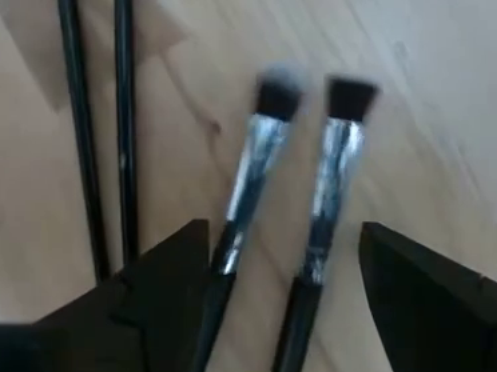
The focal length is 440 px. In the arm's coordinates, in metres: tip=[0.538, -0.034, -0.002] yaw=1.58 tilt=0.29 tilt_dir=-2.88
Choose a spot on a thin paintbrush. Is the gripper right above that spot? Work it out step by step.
Thin paintbrush: at (67, 4)
Where the gripper would land: (286, 234)
Offset right in the picture ≈ -0.054 m
Offset up in the picture ≈ 0.059 m
Picture right, in the arm's axes = (cos(yaw), sin(yaw)) = (cos(1.58), sin(1.58)) = (-0.009, 1.000)
Picture up, in the arm's axes = (-sin(yaw), cos(yaw)) = (-1.000, -0.009)
Move = offset right × picture right + offset up × picture up = -0.054 × (-0.009, 1.000) + 0.059 × (-1.000, -0.009) = (-0.059, -0.055) m
Goal = tip + move = (0.538, -0.034) + (-0.059, -0.055) = (0.479, -0.089) m
Distance to move = √((-0.059)² + (-0.055)²) = 0.081 m
Lined up (within 0.02 m)? 0.081 ≥ 0.02, so no
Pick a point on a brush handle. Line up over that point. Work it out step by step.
Brush handle: at (302, 304)
Where the gripper would land: (286, 234)
Offset right in the picture ≈ 0.005 m
Offset up in the picture ≈ -0.018 m
Picture right, in the arm's axes = (cos(yaw), sin(yaw)) = (cos(1.58), sin(1.58)) = (-0.009, 1.000)
Picture up, in the arm's axes = (-sin(yaw), cos(yaw)) = (-1.000, -0.009)
Move = offset right × picture right + offset up × picture up = 0.005 × (-0.009, 1.000) + (-0.018) × (-1.000, -0.009) = (0.018, 0.005) m
Goal = tip + move = (0.538, -0.034) + (0.018, 0.005) = (0.556, -0.029) m
Distance to move = √(0.018² + 0.005²) = 0.019 m
Lined up to begin with (within 0.02 m)? 0.019 < 0.02, so yes
